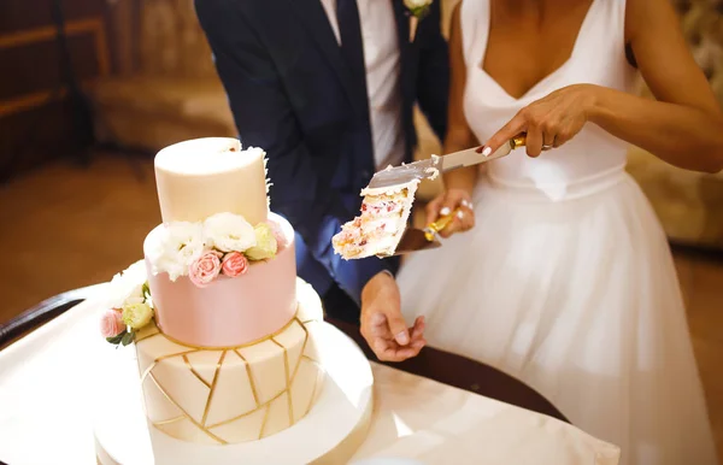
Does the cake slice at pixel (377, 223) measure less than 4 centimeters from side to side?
No
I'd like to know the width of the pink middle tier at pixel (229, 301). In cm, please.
My estimate is 18.9 centimeters.
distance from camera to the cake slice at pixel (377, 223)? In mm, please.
Approximately 1437 millimeters.
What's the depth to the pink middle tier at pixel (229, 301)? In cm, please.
Approximately 132.9 centimeters.
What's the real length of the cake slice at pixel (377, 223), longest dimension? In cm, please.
Roughly 14.9 centimeters at its longest.
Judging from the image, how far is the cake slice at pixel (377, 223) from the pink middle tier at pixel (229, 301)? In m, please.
That's roughly 0.243 meters.
